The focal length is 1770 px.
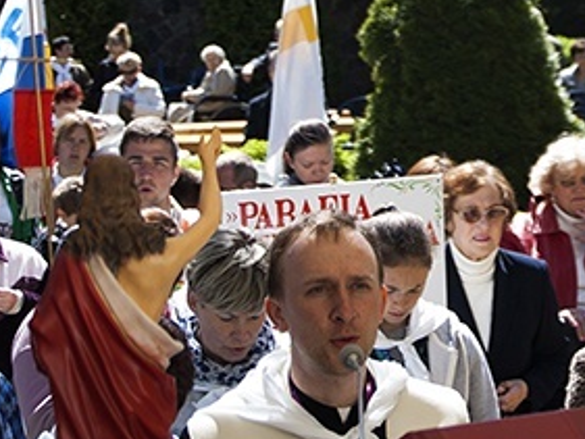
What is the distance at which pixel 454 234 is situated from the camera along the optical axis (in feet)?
18.8

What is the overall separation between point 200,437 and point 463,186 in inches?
109

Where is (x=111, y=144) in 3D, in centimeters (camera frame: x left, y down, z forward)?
(97, -40, 953)

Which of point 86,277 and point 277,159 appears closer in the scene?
point 86,277

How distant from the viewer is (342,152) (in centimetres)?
1400

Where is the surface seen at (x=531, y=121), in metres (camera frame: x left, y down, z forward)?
(-1.73, -0.71, 12.71)

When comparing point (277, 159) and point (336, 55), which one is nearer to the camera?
point (277, 159)

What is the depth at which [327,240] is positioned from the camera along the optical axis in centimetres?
279

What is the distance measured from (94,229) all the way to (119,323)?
0.12 m

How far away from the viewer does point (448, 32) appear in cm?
1289

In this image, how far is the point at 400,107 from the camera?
42.8ft

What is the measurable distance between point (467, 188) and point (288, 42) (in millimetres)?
3151

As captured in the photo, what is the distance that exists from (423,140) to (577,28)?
2513cm

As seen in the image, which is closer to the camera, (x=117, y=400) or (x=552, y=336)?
(x=117, y=400)

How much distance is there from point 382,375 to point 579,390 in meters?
1.53

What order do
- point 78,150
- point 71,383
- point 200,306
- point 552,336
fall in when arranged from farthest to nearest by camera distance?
point 78,150 > point 552,336 > point 200,306 > point 71,383

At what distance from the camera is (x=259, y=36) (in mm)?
26322

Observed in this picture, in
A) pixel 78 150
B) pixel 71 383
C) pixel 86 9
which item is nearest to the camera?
pixel 71 383

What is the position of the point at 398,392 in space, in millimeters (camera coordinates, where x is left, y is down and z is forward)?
(-193, 313, 3211)

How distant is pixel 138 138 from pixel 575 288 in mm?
1703

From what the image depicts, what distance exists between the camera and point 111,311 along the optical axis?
6.98 ft

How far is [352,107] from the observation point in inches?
892

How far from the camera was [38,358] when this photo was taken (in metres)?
2.13
